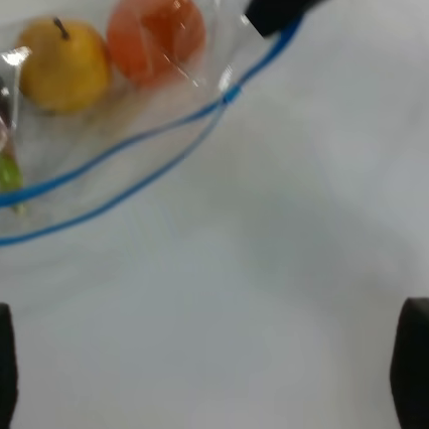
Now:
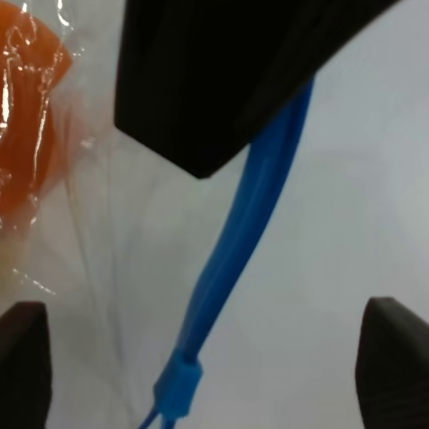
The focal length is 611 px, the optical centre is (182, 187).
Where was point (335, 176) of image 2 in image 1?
[302, 128]
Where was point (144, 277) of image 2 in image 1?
[206, 143]
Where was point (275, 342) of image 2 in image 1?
[256, 179]
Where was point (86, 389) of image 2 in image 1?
[168, 176]
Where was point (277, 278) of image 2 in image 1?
[265, 157]
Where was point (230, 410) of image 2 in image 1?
[230, 197]
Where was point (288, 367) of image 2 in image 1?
[259, 188]
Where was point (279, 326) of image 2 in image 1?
[260, 174]
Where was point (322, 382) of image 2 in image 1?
[271, 196]
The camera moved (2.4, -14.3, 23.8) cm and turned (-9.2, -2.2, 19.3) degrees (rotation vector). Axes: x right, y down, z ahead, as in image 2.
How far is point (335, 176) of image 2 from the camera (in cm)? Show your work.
Match in image 1: (302, 128)
Lens distortion: small
With the camera's turn undone = (302, 128) rotated by (9.2, 2.2, -19.3) degrees = (286, -15)
Parallax in y = -15 − 176 = -191 px
Pixels from centre = -15 − 187 = -202 px
Depth = (focal length × move down − pixels from centre × move ahead) / parallax = (611 × (-14.3) − (-202) × 23.8) / (-191) = (-8737.3 − (-4807.6)) / (-191) = -3929.7 / (-191) = 20.6 cm
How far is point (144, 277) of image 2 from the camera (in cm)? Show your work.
Match in image 1: (206, 143)
Lens distortion: small
With the camera's turn undone = (206, 143) rotated by (9.2, 2.2, -19.3) degrees = (197, 34)
Parallax in y = 34 − 277 = -243 px
Pixels from centre = 34 − 187 = -153 px
Depth = (focal length × move down − pixels from centre × move ahead) / parallax = (611 × (-14.3) − (-153) × 23.8) / (-243) = (-8737.3 − (-3641.4)) / (-243) = -5095.9 / (-243) = 21.0 cm
